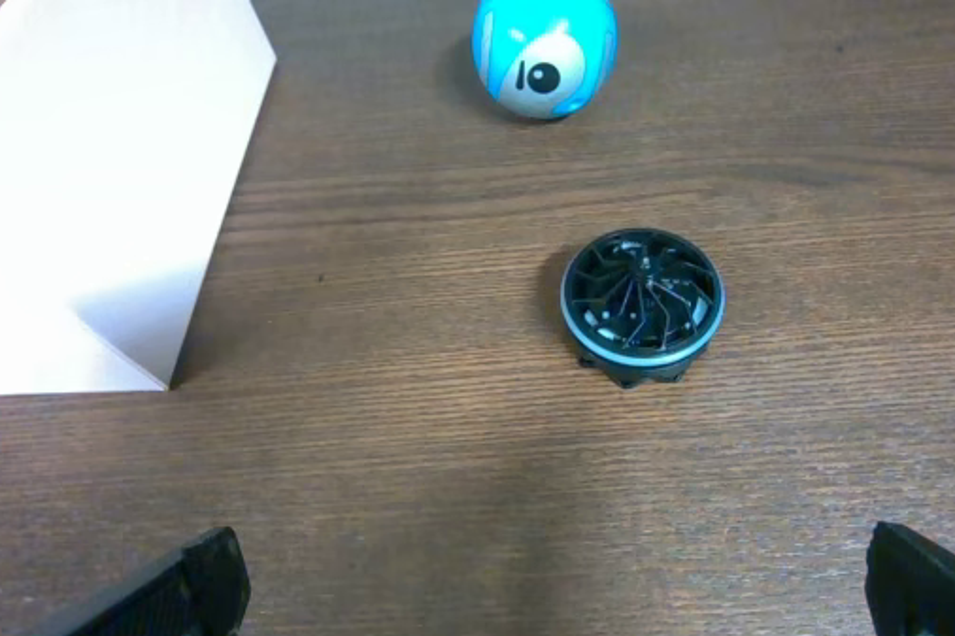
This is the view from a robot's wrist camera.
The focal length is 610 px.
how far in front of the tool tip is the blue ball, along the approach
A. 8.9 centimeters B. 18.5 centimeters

B.

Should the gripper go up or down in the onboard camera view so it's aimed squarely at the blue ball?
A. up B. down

A.

